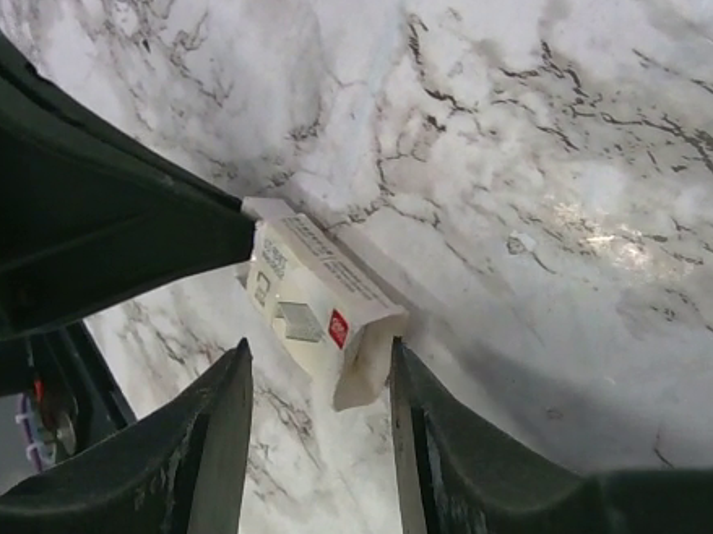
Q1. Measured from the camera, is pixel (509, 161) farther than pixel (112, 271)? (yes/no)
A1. no

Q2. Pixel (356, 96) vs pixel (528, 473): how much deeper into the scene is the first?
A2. roughly 10.3 cm

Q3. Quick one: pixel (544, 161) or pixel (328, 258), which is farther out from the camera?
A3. pixel (328, 258)

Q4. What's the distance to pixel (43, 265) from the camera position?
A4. roughly 18.4 cm

